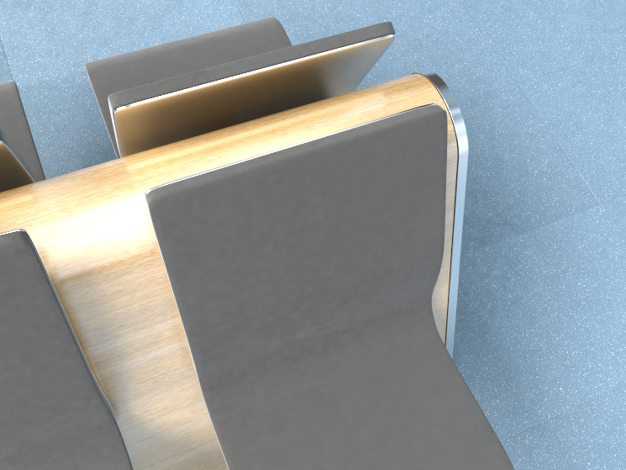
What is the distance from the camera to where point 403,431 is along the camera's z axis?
1429 mm

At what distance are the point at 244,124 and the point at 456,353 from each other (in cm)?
95

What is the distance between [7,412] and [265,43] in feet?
3.52

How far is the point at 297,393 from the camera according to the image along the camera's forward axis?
4.82ft

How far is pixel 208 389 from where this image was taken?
55.7 inches

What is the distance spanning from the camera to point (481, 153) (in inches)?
88.5

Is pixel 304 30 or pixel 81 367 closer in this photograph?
pixel 81 367

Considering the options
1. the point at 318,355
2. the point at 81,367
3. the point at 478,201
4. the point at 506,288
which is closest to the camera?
the point at 81,367

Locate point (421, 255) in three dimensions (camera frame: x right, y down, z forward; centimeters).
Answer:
(20, 4, 136)

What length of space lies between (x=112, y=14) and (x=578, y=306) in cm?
169

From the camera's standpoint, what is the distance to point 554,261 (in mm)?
2082

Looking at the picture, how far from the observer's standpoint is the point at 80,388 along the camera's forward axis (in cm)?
123

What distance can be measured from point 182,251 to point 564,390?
3.93 ft

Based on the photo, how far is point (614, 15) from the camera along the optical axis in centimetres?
257

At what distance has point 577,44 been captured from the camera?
2.49 m

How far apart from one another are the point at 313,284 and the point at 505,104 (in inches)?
51.8

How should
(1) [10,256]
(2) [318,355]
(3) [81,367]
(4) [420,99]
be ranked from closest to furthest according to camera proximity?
1. (1) [10,256]
2. (3) [81,367]
3. (4) [420,99]
4. (2) [318,355]

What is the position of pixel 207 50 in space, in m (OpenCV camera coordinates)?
(-0.26, -0.45, 1.84)

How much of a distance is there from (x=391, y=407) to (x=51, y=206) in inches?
28.9

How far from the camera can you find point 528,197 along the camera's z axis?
218cm

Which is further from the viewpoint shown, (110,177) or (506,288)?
(506,288)

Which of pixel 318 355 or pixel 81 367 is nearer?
pixel 81 367

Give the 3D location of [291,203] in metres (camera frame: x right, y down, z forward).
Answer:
(-0.03, -0.05, 1.17)
